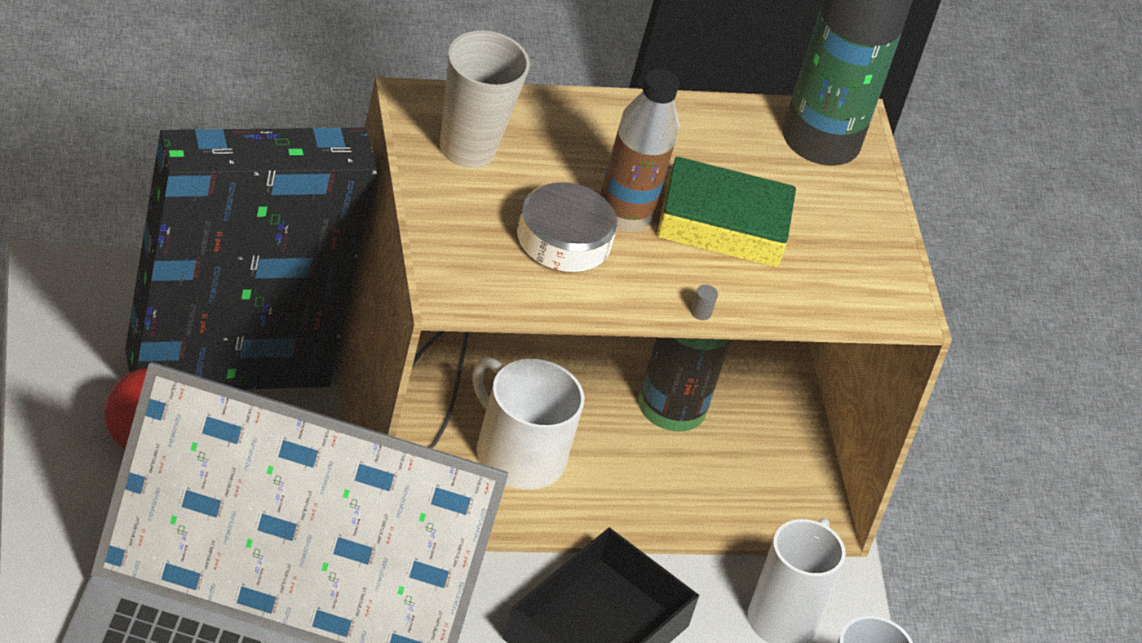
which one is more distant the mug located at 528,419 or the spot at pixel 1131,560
the spot at pixel 1131,560
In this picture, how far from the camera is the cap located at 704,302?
322 centimetres
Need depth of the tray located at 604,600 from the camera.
339 centimetres
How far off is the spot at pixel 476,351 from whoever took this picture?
357 centimetres
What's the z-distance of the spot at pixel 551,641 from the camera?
329 centimetres
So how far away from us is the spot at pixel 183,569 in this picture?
327 centimetres
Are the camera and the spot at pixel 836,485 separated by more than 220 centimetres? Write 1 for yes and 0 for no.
1
